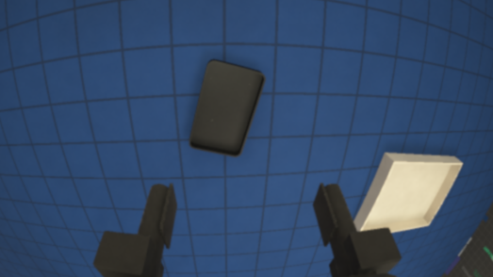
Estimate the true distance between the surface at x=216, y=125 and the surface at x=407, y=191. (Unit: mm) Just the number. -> 290
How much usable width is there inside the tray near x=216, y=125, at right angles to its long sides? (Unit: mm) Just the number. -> 48
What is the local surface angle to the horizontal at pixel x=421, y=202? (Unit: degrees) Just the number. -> 0
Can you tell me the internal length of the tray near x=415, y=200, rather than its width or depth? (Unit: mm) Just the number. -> 159
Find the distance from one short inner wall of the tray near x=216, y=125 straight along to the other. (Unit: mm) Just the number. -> 80
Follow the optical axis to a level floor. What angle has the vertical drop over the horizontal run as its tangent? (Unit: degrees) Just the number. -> 62
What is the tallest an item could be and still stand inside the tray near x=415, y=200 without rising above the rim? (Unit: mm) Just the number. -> 18
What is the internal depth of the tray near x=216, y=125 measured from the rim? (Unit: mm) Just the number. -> 8
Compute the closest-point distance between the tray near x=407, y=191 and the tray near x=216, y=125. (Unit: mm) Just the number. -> 173
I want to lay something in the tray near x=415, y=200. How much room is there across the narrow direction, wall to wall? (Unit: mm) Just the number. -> 117
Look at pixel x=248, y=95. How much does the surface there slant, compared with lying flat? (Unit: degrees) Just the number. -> 0
